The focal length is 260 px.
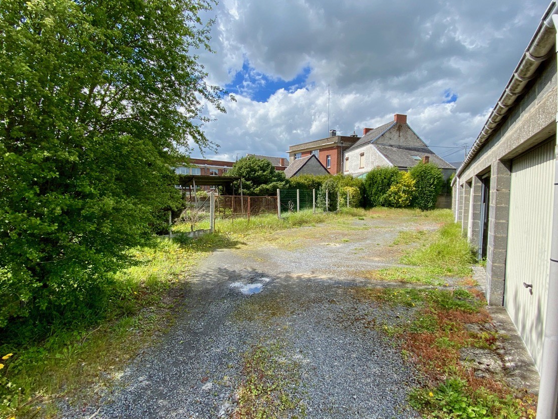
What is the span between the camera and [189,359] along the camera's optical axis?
2.92m

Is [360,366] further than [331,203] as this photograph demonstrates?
No

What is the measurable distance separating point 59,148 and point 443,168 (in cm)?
2519

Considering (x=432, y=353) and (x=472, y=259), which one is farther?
(x=472, y=259)

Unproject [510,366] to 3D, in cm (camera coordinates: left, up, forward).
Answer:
(-228, -154, 254)

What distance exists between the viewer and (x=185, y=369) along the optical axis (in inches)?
108

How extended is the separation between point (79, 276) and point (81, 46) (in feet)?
8.72

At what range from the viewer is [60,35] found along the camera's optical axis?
9.58 ft

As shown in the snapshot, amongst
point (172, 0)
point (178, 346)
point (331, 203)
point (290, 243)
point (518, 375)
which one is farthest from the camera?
point (331, 203)

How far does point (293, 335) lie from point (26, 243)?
3072 mm

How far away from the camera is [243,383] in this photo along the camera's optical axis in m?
2.51

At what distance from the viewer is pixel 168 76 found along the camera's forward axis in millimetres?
4124

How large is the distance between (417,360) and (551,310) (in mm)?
1495

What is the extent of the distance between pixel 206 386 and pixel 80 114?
129 inches

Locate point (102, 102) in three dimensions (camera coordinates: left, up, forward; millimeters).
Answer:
(2362, 1439, 3591)

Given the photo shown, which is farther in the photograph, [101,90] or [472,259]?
[472,259]

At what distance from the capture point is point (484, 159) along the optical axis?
16.9 ft

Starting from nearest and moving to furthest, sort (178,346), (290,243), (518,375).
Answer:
(518,375) < (178,346) < (290,243)

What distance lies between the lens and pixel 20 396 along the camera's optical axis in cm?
237

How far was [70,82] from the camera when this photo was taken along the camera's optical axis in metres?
2.88

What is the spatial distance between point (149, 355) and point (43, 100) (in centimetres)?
296

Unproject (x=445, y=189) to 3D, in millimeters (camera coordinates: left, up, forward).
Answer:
(-12794, 1566, 19921)

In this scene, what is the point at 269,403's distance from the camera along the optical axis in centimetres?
227
